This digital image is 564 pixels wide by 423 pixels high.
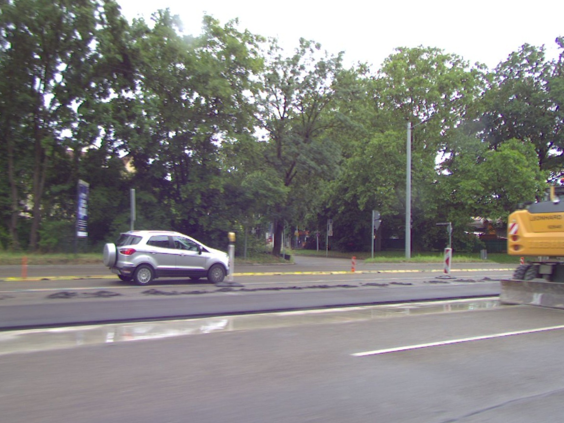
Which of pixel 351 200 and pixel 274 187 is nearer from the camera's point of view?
pixel 274 187

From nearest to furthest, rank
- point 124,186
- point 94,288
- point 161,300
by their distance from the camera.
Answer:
point 161,300 → point 94,288 → point 124,186

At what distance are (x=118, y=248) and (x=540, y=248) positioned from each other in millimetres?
11126

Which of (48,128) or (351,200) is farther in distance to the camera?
(351,200)

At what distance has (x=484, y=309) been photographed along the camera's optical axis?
10.9 m

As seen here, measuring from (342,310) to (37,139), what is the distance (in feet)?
64.8

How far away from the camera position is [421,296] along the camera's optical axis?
1353cm

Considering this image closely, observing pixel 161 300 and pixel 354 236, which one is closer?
pixel 161 300

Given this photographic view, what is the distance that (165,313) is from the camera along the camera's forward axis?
29.2 ft

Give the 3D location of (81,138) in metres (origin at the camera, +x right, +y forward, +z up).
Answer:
(-10.24, 23.47, 3.62)

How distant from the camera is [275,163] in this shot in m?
30.6

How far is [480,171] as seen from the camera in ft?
151

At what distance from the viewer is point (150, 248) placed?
14.0 m

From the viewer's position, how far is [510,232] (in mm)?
13492

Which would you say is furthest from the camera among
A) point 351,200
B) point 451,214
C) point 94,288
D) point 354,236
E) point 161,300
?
point 354,236

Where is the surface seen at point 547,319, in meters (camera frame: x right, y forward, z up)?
(5.17, 10.02, -2.06)

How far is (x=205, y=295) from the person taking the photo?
11.3 meters

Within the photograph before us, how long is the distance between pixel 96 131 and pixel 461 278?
57.7 ft

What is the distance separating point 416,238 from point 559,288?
45.3m

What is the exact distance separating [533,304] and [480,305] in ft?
4.68

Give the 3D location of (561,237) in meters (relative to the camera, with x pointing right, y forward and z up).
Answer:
(6.62, 12.32, -0.63)

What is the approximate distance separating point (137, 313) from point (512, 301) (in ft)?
30.6

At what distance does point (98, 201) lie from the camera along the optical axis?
25705 mm
